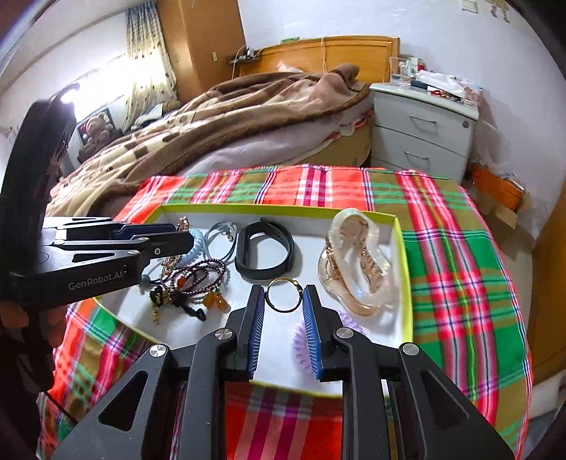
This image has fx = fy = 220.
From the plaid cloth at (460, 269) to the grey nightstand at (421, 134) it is 64.6 cm.
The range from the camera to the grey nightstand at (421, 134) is 57.6 cm.
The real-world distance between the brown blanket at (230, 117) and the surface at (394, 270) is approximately 57.5 cm.
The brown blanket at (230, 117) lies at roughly 53.6 cm from the camera.
